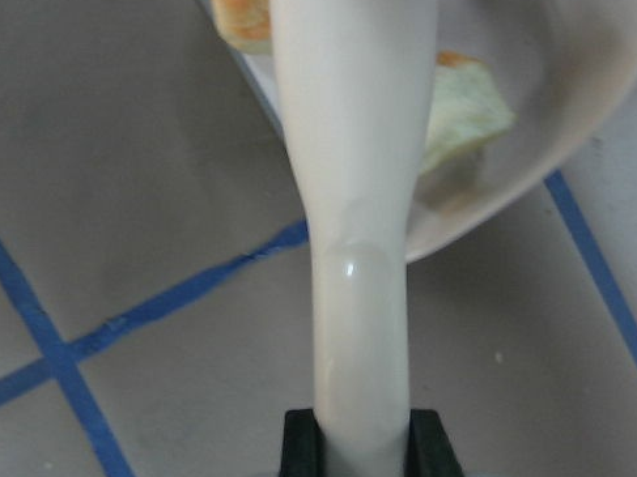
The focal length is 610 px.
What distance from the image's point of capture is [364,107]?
0.142 metres

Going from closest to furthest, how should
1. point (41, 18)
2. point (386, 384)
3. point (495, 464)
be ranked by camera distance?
point (386, 384), point (41, 18), point (495, 464)

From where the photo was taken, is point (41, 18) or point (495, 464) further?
point (495, 464)

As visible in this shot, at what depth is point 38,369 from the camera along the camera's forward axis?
0.836 feet

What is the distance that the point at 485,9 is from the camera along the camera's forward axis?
0.944 feet

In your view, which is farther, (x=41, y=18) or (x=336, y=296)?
(x=41, y=18)

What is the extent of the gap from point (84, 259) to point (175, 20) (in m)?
0.111

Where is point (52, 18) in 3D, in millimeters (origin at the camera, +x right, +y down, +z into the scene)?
(-114, -94, 258)

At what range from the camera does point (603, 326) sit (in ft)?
0.959

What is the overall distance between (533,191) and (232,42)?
0.508 feet

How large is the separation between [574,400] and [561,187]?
0.101 meters

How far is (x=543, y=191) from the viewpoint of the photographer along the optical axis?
29.0 cm

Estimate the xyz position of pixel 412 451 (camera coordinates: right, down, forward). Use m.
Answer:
(0.021, 0.048, 0.136)

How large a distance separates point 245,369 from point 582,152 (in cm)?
19.0

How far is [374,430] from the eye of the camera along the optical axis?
0.141m

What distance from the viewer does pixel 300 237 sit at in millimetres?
272

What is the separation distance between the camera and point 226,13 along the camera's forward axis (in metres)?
0.236

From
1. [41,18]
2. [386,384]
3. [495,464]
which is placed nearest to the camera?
[386,384]

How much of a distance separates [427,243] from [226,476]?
0.438ft

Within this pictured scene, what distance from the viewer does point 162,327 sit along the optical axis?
0.861 feet

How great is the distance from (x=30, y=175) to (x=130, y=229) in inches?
1.85

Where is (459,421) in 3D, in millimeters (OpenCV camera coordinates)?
(65, 84, 281)
